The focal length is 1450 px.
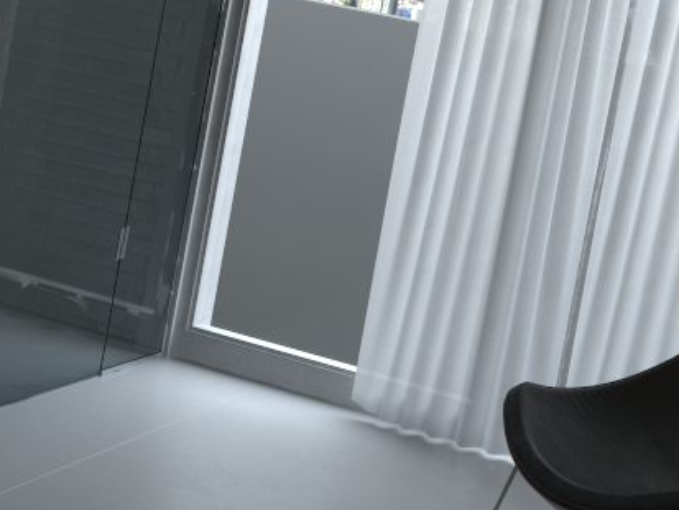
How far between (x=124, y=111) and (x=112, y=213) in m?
0.30

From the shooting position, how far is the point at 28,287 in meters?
3.94

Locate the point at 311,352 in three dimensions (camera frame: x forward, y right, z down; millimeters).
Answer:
(4552, -81, 295)

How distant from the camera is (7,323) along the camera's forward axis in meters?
3.90

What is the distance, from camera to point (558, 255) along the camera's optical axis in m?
4.05

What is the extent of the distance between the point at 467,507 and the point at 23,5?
1.67 metres

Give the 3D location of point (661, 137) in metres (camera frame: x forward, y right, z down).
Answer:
(3.90, 0.88, -0.32)

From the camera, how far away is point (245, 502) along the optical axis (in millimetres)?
3586

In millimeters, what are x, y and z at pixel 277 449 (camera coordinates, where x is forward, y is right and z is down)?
(3987, -160, 512)

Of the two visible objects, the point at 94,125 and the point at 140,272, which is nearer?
the point at 94,125

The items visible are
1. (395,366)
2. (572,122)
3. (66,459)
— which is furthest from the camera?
(395,366)

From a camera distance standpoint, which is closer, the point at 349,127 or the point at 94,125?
the point at 94,125

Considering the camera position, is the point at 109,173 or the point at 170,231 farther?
the point at 170,231

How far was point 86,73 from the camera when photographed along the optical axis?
3.92 m

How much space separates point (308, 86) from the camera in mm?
4465

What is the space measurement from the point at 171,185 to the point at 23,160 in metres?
0.75

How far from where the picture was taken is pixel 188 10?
4297 millimetres

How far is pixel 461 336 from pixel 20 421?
3.96ft

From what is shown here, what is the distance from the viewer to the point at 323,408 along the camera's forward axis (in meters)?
4.41

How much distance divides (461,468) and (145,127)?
4.32 feet

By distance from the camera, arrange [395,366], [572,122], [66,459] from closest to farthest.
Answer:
[66,459], [572,122], [395,366]

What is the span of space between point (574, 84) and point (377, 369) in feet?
3.33

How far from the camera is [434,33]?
4.17 metres
